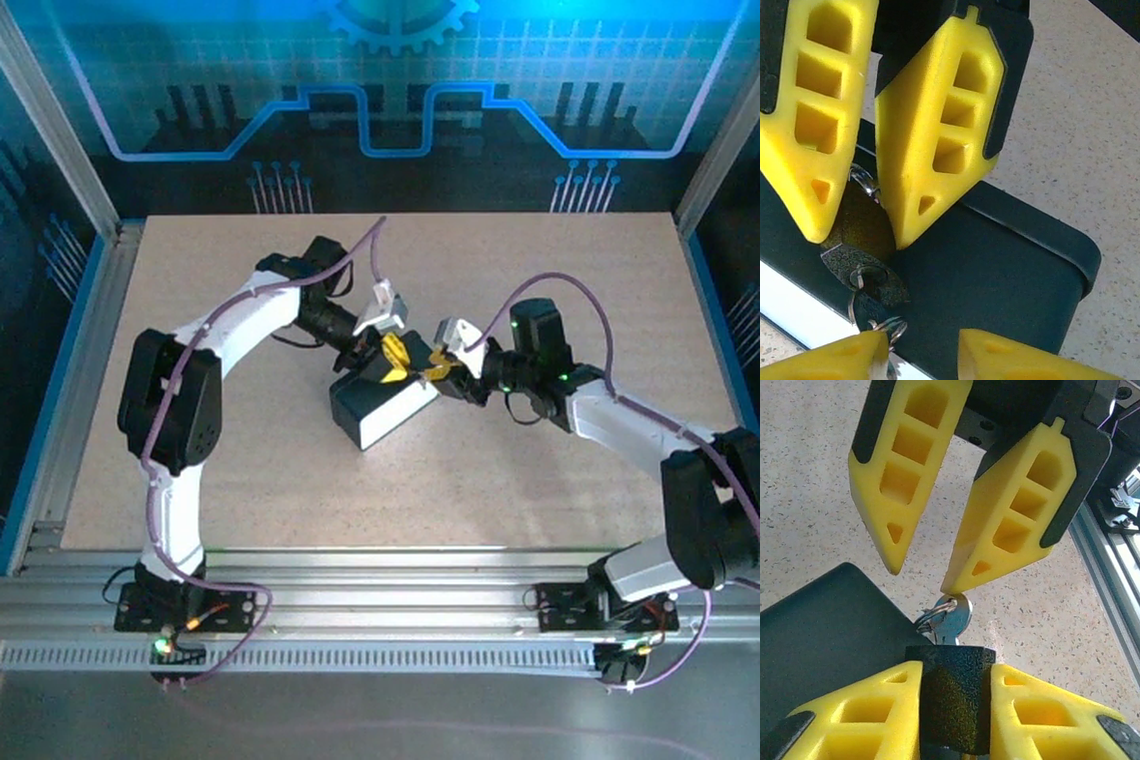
Compute the distance along the gripper's forward axis from the finger tips to the dark rectangular tin @ x=1008, y=263. Use a full sentence.
The approach-axis offset between the TCP and the dark rectangular tin @ x=1008, y=263 is 4 cm.

Lateral offset, tool tip to the dark rectangular tin @ x=1008, y=263? Use a full sentence.
For the fingers to line up with the dark rectangular tin @ x=1008, y=263, the hand should shift 3 cm right.

